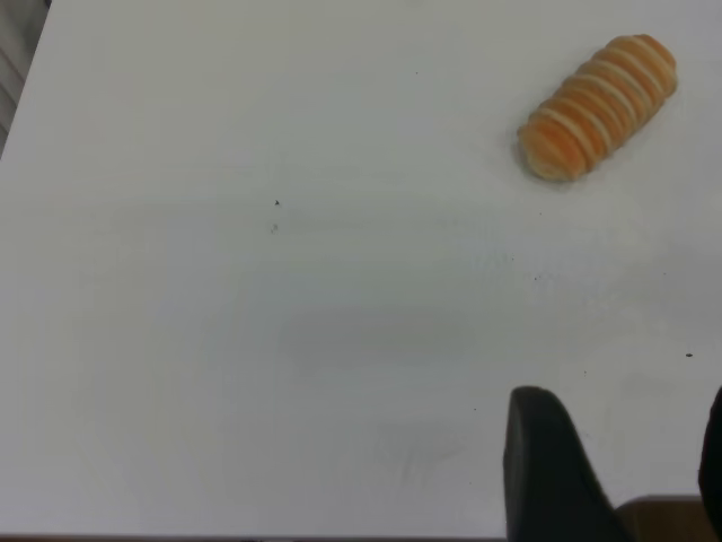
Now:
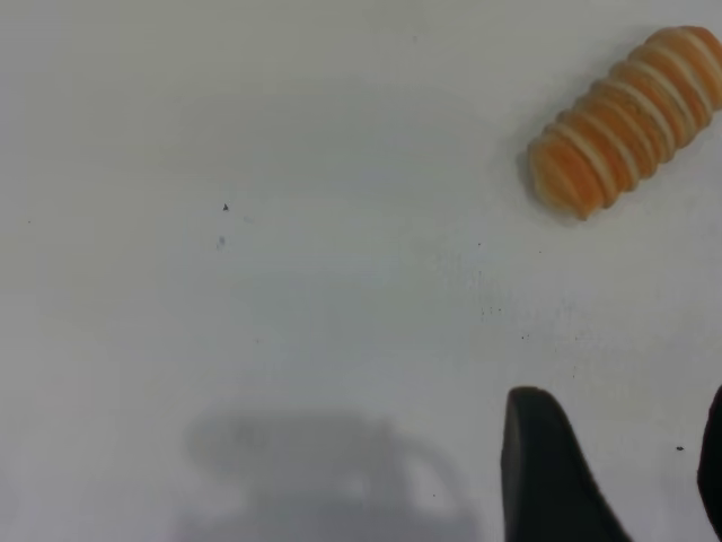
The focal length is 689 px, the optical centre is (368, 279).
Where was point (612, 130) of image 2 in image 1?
[583, 106]
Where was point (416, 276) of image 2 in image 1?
[439, 240]
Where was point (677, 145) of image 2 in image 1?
[639, 118]
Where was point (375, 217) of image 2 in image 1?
[399, 199]
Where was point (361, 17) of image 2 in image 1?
[373, 60]
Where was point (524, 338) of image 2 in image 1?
[536, 280]
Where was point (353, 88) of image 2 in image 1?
[372, 109]
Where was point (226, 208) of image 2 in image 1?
[277, 203]
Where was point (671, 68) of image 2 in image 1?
[624, 61]
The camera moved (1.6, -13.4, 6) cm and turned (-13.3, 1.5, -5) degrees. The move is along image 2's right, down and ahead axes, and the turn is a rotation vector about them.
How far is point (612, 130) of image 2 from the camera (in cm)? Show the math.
In image 1: (583, 106)
Lens distortion: small
Without the rotation = (583, 106) rotated by (13.3, -1.5, 5) degrees = (604, -54)
Shift in y = -54 - 130 = -184 px
Pixels from centre = -54 - 279 = -333 px
Depth = (focal length * move down - pixels from centre * move ahead) / shift = (689 * (-13.4) - (-333) * 6) / (-184) = (-9232.6 - (-1998)) / (-184) = -7234.6 / (-184) = 39.3 cm
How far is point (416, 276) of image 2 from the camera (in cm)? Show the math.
In image 1: (439, 240)
Lens distortion: small
Without the rotation = (439, 240) rotated by (13.3, -1.5, 5) degrees = (434, 81)
Shift in y = 81 - 276 = -195 px
Pixels from centre = 81 - 279 = -198 px
Depth = (focal length * move down - pixels from centre * move ahead) / shift = (689 * (-13.4) - (-198) * 6) / (-195) = (-9232.6 - (-1188)) / (-195) = -8044.6 / (-195) = 41.3 cm
